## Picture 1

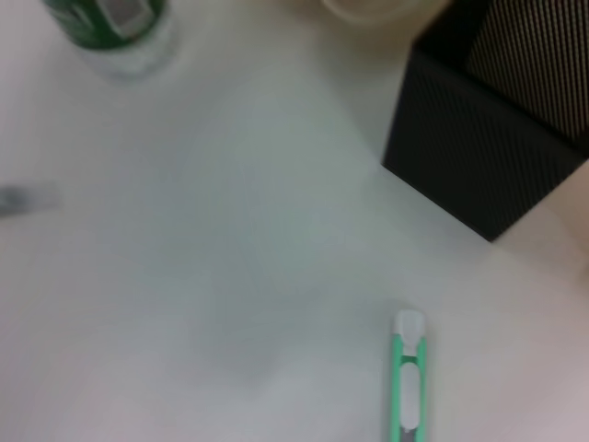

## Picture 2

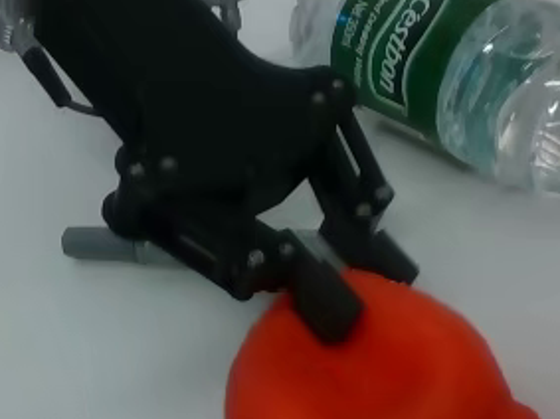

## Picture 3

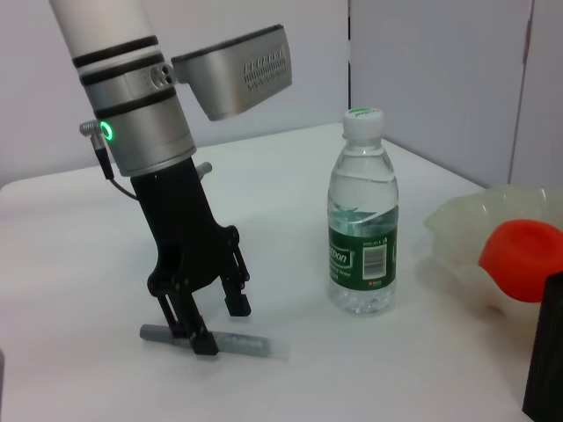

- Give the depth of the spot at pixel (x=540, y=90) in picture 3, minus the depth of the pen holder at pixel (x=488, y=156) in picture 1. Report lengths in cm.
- 37.5 cm
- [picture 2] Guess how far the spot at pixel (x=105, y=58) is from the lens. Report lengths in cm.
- 34.2 cm
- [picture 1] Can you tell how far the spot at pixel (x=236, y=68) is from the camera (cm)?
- 32.2 cm
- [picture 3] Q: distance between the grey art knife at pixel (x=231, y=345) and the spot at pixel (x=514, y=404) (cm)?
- 21.4 cm
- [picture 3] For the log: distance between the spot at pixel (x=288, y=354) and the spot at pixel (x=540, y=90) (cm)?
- 40.5 cm
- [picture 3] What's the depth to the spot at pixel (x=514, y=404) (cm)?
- 37.6 cm
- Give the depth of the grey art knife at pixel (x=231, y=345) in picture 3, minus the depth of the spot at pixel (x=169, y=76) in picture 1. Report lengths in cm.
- 11.4 cm
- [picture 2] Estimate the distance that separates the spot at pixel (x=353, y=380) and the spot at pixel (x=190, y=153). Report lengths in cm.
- 7.5 cm
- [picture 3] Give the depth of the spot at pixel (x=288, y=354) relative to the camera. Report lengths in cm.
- 43.5 cm
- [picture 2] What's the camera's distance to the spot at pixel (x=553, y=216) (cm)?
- 41.9 cm
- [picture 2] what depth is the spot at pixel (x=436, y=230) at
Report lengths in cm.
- 42.8 cm
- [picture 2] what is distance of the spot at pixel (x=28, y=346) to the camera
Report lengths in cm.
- 43.9 cm
